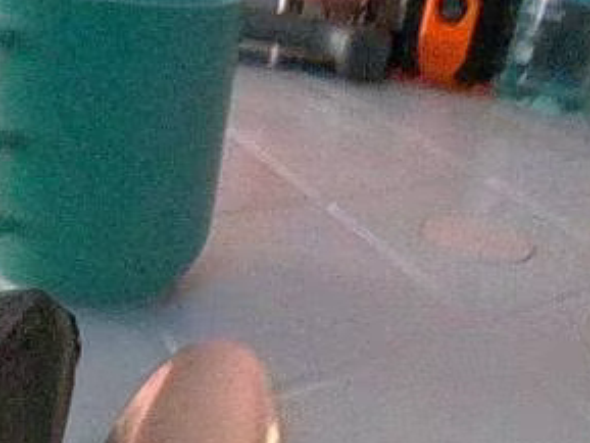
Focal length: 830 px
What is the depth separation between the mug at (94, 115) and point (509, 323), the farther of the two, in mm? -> approximately 85 mm
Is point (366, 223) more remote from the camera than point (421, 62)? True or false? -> false
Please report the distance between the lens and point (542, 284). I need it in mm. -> approximately 323 mm
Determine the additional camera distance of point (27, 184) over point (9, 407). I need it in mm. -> approximately 137 mm
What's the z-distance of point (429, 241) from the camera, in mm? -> approximately 343 mm
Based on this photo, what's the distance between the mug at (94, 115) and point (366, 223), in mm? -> approximately 169 mm
